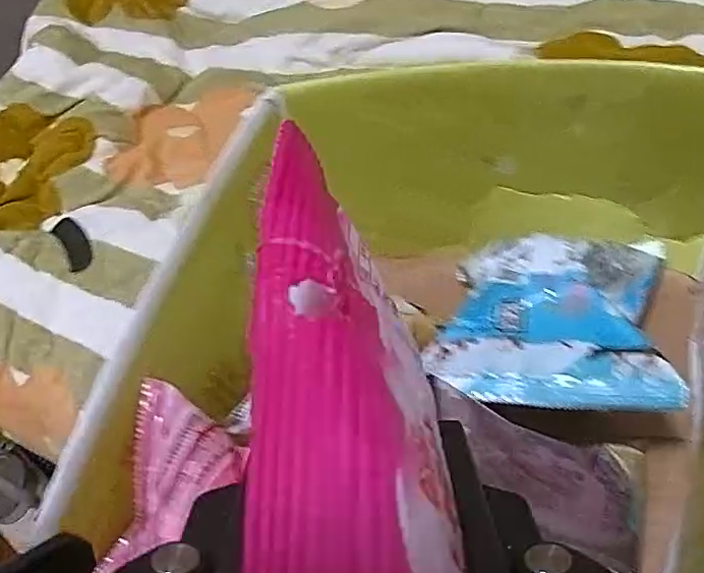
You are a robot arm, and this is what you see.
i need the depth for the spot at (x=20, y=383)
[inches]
30.3 inches.

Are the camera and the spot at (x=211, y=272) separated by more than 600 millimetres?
No.

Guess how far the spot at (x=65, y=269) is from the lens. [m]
0.808 metres.

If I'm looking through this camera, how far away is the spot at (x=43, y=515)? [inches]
8.4 inches.

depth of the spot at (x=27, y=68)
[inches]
38.0 inches.

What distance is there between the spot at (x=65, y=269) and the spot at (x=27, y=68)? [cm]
43.8 centimetres.

